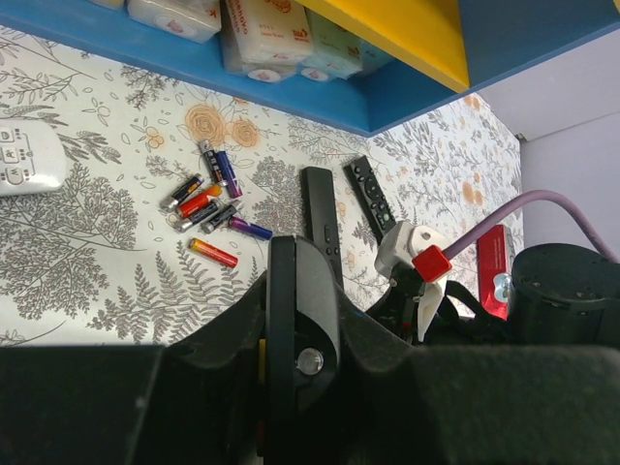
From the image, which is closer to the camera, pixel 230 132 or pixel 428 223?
pixel 230 132

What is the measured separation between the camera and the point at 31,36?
0.26m

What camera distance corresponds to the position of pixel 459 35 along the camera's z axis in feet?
1.26

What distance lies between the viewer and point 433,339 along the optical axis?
28.6 centimetres

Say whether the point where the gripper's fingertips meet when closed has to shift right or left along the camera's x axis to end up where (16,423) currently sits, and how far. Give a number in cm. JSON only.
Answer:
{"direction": "left", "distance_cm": 2.2}

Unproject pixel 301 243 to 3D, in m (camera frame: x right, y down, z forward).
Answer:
(0.000, 0.002, 0.076)

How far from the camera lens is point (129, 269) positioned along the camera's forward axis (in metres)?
0.28

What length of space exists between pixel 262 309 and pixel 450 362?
2.93 inches

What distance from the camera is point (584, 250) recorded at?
237 mm

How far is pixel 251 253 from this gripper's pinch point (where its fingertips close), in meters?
0.21

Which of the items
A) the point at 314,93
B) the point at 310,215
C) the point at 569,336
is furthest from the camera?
the point at 314,93

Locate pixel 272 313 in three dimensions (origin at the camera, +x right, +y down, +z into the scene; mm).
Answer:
(-5, 14, 69)

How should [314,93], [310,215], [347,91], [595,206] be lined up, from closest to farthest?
1. [310,215]
2. [314,93]
3. [347,91]
4. [595,206]

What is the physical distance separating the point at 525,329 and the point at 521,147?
0.84 m

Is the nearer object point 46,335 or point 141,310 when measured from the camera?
point 46,335

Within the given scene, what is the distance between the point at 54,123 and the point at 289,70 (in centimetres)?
20.6

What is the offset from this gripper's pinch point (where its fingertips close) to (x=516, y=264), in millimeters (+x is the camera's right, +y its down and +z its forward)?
(137, 0, 90)

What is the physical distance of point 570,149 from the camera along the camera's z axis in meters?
0.84

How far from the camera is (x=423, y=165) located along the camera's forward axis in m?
0.58

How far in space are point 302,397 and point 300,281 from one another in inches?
0.84

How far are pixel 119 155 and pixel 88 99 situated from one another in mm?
45

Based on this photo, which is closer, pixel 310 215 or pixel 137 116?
pixel 137 116

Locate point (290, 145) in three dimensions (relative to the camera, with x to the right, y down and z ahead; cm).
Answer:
(-1.3, -9.5, 40.2)

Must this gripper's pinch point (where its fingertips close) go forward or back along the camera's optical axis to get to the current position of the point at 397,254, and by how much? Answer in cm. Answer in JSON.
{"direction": "forward", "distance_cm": 10.1}

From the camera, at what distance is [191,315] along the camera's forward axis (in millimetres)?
304

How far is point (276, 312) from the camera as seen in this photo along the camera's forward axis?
0.07 metres

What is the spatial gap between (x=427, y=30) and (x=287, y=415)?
1.204 ft
